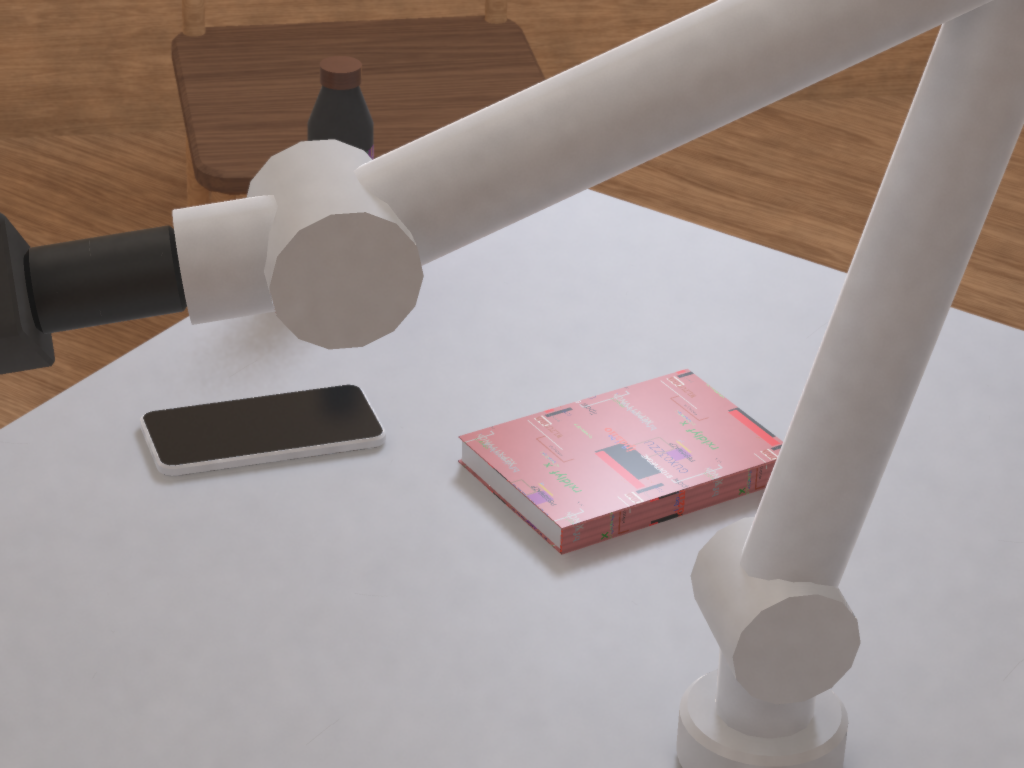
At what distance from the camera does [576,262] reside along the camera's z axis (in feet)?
6.727

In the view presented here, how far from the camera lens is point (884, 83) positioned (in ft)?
14.595

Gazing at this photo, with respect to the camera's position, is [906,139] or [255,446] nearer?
[906,139]

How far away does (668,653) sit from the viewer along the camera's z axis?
1631 millimetres

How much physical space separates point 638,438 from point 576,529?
4.40 inches

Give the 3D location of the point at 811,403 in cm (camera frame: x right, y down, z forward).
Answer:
(15.4, 1.0, 142.8)

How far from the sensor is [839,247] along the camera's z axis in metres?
4.000

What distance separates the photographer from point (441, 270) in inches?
80.03

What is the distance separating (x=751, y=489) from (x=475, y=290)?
1.043ft

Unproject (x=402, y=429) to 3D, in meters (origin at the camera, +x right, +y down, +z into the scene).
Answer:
(-0.072, 0.030, 1.838)

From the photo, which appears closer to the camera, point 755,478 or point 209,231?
point 209,231

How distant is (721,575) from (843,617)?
0.070m

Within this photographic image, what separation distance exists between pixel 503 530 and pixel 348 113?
1.266 feet

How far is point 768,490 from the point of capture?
1.460 m

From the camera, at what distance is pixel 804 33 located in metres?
1.285

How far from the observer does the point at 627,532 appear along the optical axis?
173.9 centimetres

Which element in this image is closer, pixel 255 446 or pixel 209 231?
pixel 209 231
